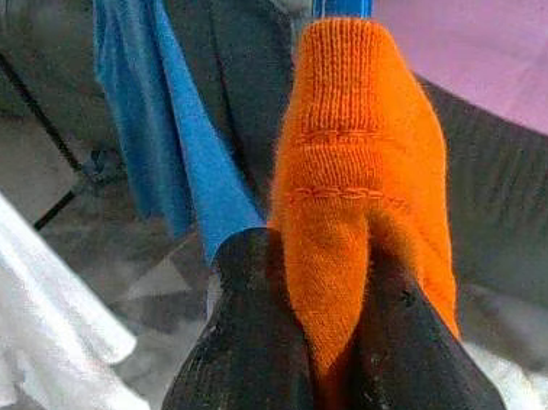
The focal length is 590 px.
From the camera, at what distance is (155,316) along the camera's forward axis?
1.00 m

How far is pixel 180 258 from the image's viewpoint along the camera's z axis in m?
1.10

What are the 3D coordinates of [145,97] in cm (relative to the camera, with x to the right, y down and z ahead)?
(-16.9, -14.0, 76.9)

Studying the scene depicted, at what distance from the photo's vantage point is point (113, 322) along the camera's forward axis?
2.140 ft

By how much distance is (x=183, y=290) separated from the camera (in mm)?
1044

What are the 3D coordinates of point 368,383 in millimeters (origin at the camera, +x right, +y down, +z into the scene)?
(10, 19, 61)

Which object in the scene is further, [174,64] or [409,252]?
[174,64]

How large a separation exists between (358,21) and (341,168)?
1.9 cm

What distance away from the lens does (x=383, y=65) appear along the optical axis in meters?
0.07

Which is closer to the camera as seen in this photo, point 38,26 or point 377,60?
point 377,60

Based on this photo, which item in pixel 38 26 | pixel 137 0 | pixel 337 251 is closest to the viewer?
pixel 337 251

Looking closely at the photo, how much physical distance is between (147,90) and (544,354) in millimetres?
749

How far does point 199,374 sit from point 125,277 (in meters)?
1.05

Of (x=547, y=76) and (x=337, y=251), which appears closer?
(x=337, y=251)

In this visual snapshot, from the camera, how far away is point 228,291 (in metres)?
0.07

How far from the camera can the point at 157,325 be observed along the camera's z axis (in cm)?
99.3

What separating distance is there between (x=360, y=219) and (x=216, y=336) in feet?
0.07

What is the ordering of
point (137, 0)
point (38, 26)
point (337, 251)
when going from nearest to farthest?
1. point (337, 251)
2. point (137, 0)
3. point (38, 26)

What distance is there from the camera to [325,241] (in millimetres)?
68

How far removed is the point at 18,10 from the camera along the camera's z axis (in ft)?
3.43

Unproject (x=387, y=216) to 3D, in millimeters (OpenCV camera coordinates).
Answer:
(14, 1, 73)

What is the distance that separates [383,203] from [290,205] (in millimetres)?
11
